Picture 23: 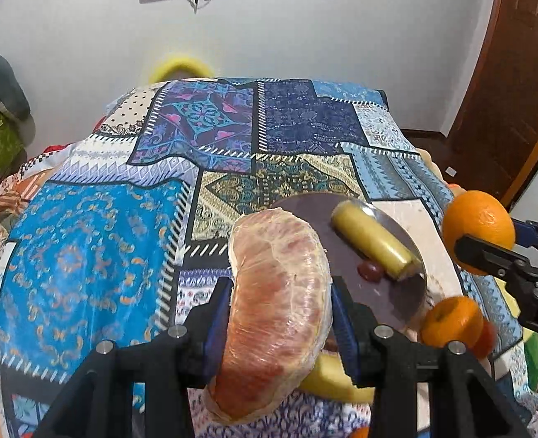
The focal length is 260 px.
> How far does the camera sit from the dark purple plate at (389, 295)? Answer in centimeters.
around 23.4 centimeters
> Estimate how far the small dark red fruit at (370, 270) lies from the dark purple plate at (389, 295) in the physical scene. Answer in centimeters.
around 3.4 centimeters
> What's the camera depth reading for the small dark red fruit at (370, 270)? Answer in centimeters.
around 24.2 centimeters
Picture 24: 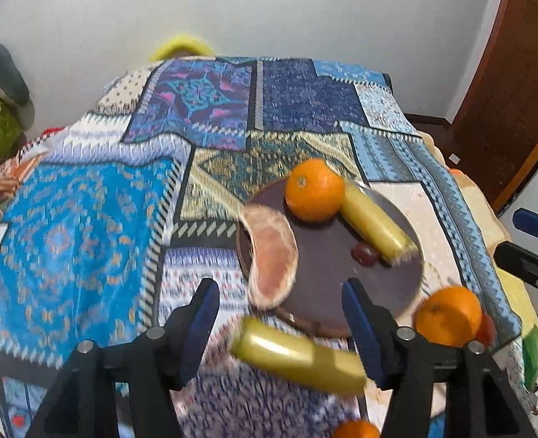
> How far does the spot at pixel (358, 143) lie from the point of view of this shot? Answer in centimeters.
around 38.1 centimeters
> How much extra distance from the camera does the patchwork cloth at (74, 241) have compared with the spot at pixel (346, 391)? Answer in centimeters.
around 4.7 centimeters
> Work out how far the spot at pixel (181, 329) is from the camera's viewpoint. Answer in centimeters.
around 7.8 centimeters
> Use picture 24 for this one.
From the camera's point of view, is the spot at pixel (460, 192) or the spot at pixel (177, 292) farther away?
the spot at pixel (460, 192)
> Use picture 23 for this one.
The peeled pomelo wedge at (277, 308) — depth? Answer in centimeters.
around 9.6 centimeters
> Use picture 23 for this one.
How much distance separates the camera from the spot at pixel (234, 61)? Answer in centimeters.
around 107.3 centimeters
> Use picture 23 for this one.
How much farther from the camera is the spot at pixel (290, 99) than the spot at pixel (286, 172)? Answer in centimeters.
around 12.7 centimeters
